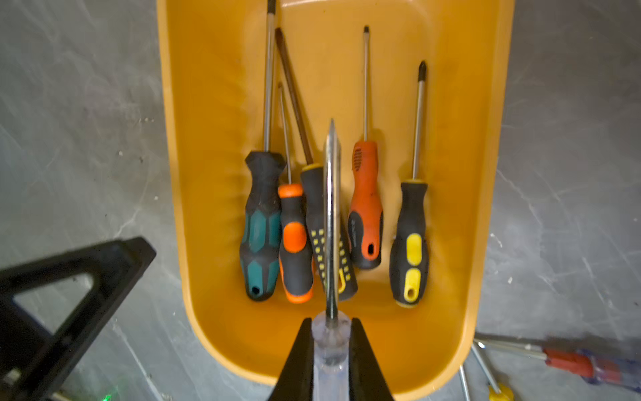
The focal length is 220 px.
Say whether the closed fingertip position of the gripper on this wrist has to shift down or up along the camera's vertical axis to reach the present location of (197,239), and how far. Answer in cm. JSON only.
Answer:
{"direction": "up", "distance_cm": 2.7}

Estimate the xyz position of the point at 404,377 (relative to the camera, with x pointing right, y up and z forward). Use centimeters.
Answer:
(4.7, -9.4, 12.9)

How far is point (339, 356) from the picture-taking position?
0.079m

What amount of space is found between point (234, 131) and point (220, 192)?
0.147 feet

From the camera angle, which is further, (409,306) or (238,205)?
(238,205)

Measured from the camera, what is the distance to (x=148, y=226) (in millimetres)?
211

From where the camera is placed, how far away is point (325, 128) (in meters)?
0.171

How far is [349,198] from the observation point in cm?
17.6

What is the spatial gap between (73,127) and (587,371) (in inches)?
17.77

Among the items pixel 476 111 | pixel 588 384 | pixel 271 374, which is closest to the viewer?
pixel 476 111

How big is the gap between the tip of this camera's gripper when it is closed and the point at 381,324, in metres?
0.083

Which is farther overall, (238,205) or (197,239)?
(238,205)

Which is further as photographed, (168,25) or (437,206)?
(437,206)

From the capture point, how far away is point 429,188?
160 mm

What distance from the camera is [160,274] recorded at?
0.713ft

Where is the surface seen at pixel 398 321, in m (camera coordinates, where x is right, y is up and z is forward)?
(0.054, -0.079, 0.158)

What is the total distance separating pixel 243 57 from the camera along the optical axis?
17.1 centimetres

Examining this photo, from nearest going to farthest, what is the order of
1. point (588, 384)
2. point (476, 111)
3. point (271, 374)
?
1. point (476, 111)
2. point (271, 374)
3. point (588, 384)

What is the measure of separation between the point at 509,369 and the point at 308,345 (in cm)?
19.7

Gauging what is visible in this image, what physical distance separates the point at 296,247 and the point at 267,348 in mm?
66

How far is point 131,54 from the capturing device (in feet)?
0.618

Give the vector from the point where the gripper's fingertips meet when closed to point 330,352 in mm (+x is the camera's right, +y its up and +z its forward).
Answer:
(2, 1, -16)

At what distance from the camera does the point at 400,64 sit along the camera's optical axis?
0.155m

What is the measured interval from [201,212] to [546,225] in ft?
0.780

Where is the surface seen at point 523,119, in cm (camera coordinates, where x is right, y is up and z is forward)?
(13.5, 5.1, 15.1)

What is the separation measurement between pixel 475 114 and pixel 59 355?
19.6 centimetres

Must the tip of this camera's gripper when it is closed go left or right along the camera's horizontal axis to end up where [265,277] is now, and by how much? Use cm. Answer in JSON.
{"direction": "left", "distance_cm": 4.2}
